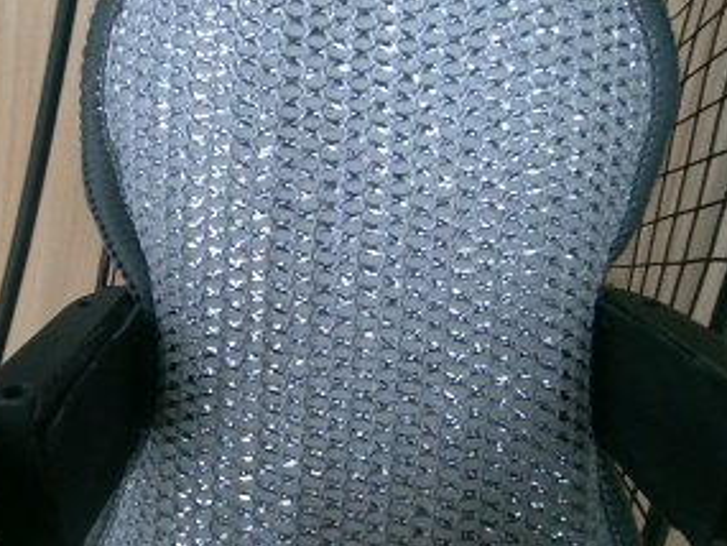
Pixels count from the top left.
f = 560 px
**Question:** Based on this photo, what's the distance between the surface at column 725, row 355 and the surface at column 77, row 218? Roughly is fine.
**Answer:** Straight line: 25 cm.

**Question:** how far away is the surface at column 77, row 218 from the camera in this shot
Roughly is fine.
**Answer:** The depth is 24 cm.

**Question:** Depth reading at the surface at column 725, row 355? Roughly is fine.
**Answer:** I'd say 7 cm.

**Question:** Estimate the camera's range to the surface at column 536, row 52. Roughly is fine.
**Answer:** 8 cm, roughly.

